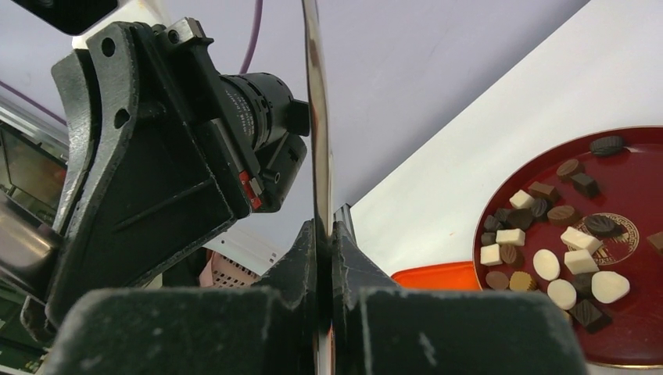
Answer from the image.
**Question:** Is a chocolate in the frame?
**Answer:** Yes

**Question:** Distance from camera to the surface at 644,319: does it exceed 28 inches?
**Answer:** No

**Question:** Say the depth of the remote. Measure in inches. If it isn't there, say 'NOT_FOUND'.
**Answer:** NOT_FOUND

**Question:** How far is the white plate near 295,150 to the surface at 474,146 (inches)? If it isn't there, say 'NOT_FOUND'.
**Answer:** NOT_FOUND

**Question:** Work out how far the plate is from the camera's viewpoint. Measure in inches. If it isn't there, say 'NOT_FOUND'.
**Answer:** 19.7 inches

